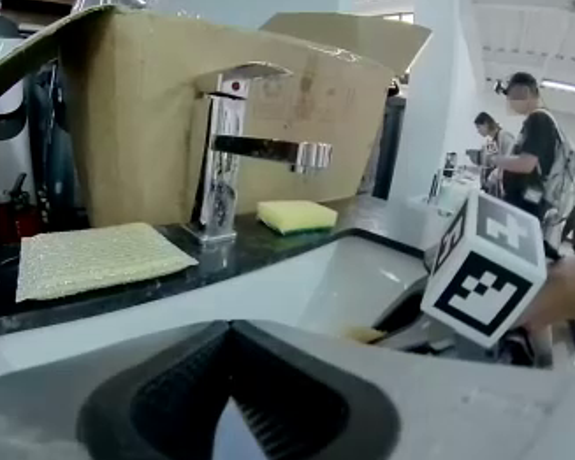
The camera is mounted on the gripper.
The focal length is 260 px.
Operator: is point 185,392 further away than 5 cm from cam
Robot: Yes
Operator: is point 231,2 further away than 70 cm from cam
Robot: Yes
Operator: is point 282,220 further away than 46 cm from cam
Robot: No
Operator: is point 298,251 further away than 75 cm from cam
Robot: No
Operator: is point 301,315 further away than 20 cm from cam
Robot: Yes
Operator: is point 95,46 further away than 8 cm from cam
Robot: Yes
